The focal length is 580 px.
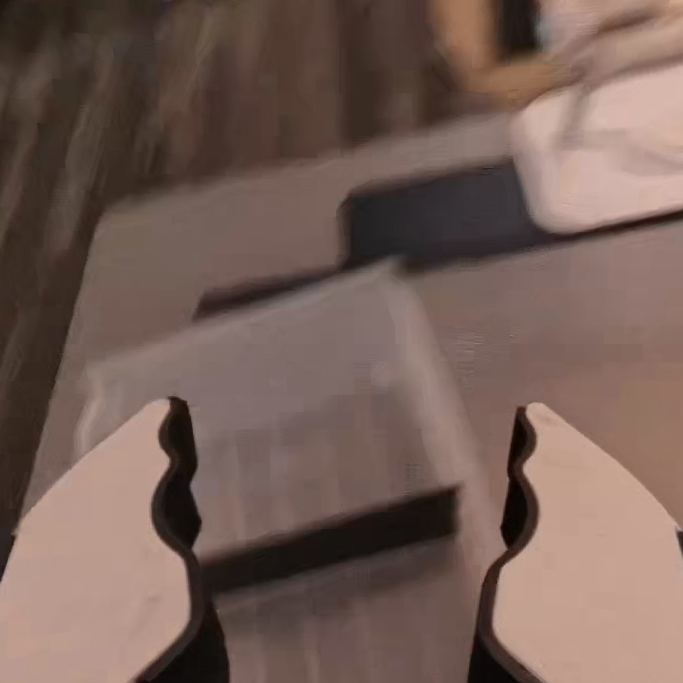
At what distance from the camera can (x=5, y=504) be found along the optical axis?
1.390 meters

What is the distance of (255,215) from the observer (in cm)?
59.8

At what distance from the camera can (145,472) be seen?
0.099 meters

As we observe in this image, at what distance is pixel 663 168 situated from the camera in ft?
1.600

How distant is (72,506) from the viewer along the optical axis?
0.091 meters

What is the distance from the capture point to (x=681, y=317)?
1.329ft

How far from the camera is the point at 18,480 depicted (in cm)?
142.2

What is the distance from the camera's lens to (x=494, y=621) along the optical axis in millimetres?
68

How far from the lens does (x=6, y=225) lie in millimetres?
2166
